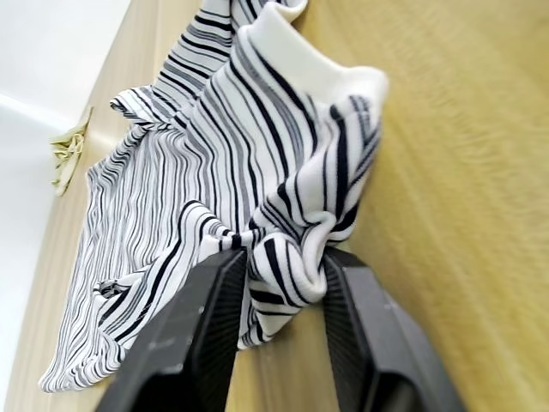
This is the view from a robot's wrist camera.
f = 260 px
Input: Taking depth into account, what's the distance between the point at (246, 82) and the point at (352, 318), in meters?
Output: 0.117 m
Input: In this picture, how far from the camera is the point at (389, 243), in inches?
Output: 3.4 in
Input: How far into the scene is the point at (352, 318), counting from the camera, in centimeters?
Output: 5.9 cm
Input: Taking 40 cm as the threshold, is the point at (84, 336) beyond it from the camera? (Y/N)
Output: N
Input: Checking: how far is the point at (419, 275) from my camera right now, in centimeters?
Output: 7.9 cm
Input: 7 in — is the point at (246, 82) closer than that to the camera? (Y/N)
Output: Y
